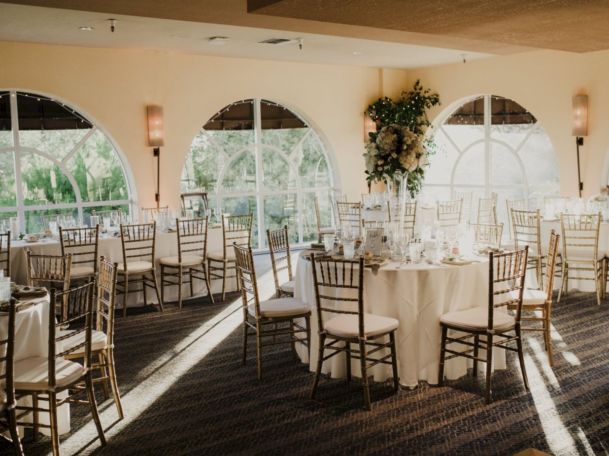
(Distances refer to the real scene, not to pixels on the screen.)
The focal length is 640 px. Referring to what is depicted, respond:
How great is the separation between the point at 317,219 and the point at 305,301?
5006 mm

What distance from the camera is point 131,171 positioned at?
9555 mm

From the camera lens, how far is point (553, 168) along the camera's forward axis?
10.2 meters

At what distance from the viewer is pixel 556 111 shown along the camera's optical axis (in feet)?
32.5

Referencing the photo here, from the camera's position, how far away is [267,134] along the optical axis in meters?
11.2

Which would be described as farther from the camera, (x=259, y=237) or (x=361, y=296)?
(x=259, y=237)

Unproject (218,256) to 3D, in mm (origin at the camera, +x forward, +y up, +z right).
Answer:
(8031, -362, -1086)

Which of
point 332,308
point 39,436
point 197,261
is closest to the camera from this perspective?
point 39,436

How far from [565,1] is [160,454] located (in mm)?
3525

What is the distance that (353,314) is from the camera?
4852 millimetres

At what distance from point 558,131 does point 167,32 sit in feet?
19.9

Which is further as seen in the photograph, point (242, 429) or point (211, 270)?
point (211, 270)

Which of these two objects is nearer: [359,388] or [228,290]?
[359,388]

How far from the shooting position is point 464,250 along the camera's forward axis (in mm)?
5180

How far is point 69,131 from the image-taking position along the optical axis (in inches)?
365

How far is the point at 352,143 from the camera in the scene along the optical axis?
39.1ft

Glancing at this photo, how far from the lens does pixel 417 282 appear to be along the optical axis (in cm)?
475

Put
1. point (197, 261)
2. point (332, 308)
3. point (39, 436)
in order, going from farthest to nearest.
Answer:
point (197, 261)
point (332, 308)
point (39, 436)

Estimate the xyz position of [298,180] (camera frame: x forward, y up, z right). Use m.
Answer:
(11.52, 0.86, -0.11)

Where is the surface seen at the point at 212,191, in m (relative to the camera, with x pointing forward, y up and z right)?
(10.67, 0.61, -1.54)

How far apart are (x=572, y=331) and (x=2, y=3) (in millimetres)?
6365

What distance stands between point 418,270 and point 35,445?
2.86 metres

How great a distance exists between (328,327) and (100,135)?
6.20 metres
